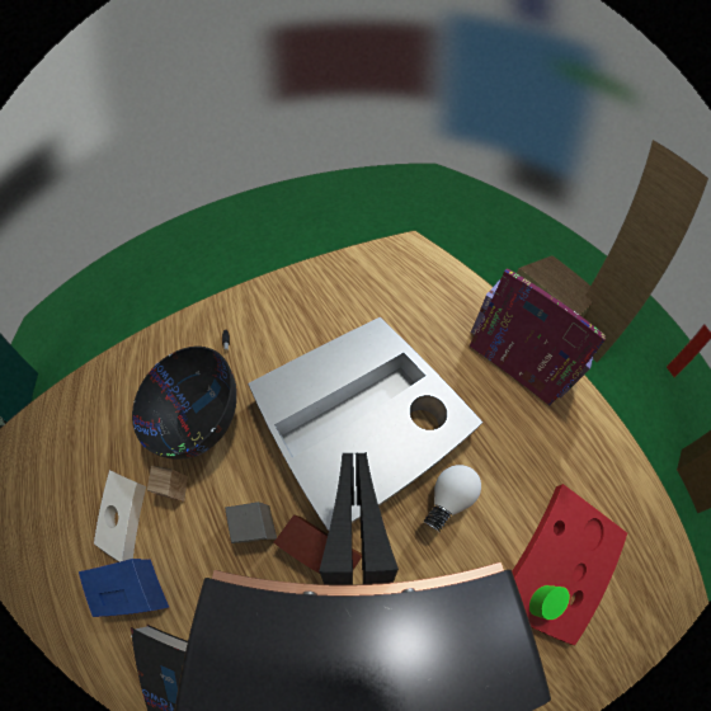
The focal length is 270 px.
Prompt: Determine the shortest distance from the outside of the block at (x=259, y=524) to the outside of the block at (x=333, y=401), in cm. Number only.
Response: 3

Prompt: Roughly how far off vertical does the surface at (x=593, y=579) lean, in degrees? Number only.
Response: 90

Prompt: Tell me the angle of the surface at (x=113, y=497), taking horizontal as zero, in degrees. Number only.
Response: 0

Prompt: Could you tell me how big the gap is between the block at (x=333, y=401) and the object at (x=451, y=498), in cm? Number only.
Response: 1

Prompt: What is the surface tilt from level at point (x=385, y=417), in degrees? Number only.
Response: 0

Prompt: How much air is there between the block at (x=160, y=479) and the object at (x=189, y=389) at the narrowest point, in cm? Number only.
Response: 1

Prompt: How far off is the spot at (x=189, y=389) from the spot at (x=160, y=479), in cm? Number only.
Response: 10

